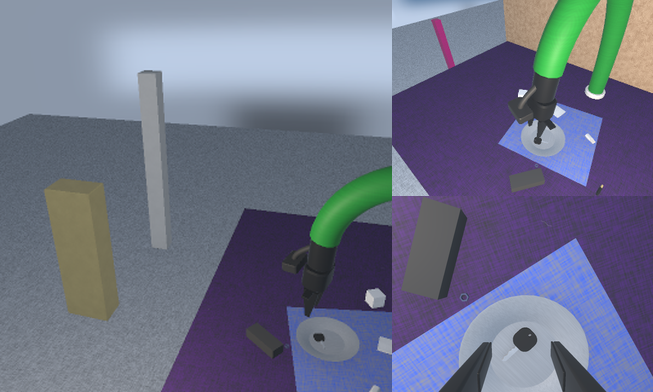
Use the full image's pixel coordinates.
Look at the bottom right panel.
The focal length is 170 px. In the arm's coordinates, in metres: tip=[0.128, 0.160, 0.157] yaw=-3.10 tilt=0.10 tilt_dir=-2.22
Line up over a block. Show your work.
Block: pixel (434, 249)
Where the gripper would land: (516, 319)
Offset right in the picture ≈ -0.086 m
Offset up in the picture ≈ 0.083 m
Picture right, in the arm's axes = (cos(yaw), sin(yaw)) = (cos(-3.10), sin(-3.10)) = (-0.999, -0.042)
Picture up, in the arm's axes = (-sin(yaw), cos(yaw)) = (0.042, -0.999)
Move = offset right × picture right + offset up × picture up = -0.086 × (-0.999, -0.042) + 0.083 × (0.042, -0.999) = (0.089, -0.079) m
New position = tip + move = (0.128, 0.160) + (0.089, -0.079) = (0.217, 0.081) m
Length of the move = √(0.089² + (-0.079)²) = 0.119 m
Already lined up (within 0.02 m)? 0.119 ≥ 0.02, so no
